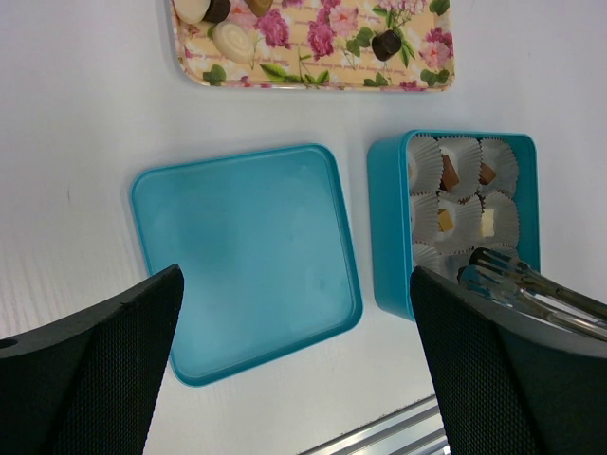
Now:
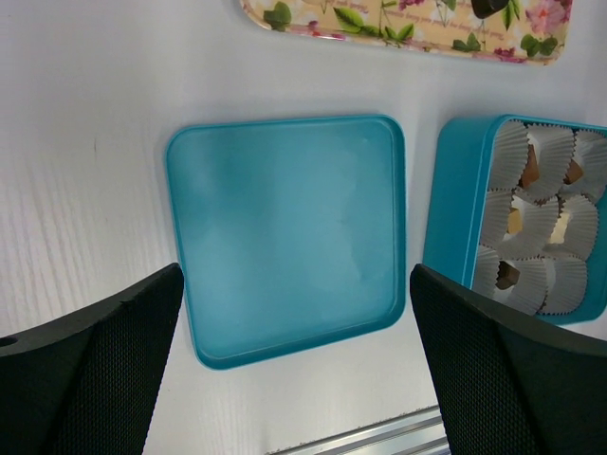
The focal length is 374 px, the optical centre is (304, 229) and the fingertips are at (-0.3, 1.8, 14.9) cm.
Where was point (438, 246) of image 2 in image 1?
[382, 250]
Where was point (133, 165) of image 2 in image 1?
[103, 207]
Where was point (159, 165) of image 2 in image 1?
[126, 204]
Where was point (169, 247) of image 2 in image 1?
[141, 276]
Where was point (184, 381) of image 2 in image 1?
[166, 402]
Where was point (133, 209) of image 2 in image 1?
[106, 246]
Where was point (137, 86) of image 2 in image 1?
[101, 141]
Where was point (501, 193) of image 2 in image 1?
[428, 198]
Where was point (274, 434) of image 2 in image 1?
[261, 448]
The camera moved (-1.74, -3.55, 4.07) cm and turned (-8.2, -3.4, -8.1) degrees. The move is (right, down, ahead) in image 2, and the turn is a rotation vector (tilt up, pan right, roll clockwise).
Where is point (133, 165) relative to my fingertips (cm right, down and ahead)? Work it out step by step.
In image 1: (103, 207)
Lens distortion: small
Corrected for the turn = (103, 207) rotated by (8.2, 3.4, 8.1) degrees = (135, 127)
Parallax in y = 127 − 165 = -38 px
Pixels from centre = 127 − 229 = -102 px
Depth = (focal length × move down − pixels from centre × move ahead) ÷ parallax = (374 × (-3.55) − (-102) × 4.07) ÷ (-38) = (-1327.7 − (-415.14)) ÷ (-38) = -912.56 ÷ (-38) = 24.0 cm
Right of the camera = (x − centre x) × depth ÷ focal length = (133 − 304) × 24.0 ÷ 374 = -11.0 cm
Down from the camera = (y − centre y) × depth ÷ focal length = (165 − 229) × 24.0 ÷ 374 = -4.1 cm
Offset = (right, down, depth) − fingertips = (-11.0, -4.1, 24.0) − (-0.3, 1.8, 14.9) = (-10.7, -5.9, 9.1) cm
Between the fingers? no
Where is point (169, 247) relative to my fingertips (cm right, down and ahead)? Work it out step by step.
In image 1: (141, 276)
Lens distortion: small
Corrected for the turn = (141, 276) rotated by (8.2, 3.4, 8.1) degrees = (166, 201)
Parallax in y = 201 − 247 = -46 px
Pixels from centre = 201 − 229 = -28 px
Depth = (focal length × move down − pixels from centre × move ahead) ÷ parallax = (374 × (-3.55) − (-28) × 4.07) ÷ (-46) = (-1327.7 − (-113.96)) ÷ (-46) = -1213.74 ÷ (-46) = 26.4 cm
Right of the camera = (x − centre x) × depth ÷ focal length = (169 − 304) × 26.4 ÷ 374 = -9.5 cm
Down from the camera = (y − centre y) × depth ÷ focal length = (247 − 229) × 26.4 ÷ 374 = 1.3 cm
Offset = (right, down, depth) − fingertips = (-9.5, 1.3, 26.4) − (-0.3, 1.8, 14.9) = (-9.2, -0.5, 11.5) cm
Between the fingers? no
